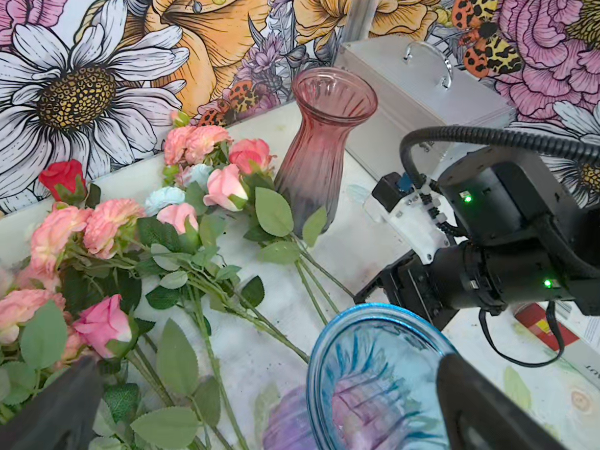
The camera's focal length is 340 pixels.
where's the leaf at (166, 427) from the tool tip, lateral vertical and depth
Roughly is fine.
Left 94 mm / down 228 mm / forward 116 mm.
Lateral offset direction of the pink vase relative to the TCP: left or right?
Right.
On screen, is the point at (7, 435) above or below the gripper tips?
Below.
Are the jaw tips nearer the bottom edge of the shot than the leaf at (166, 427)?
No.
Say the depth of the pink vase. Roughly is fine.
Approximately 399 mm.
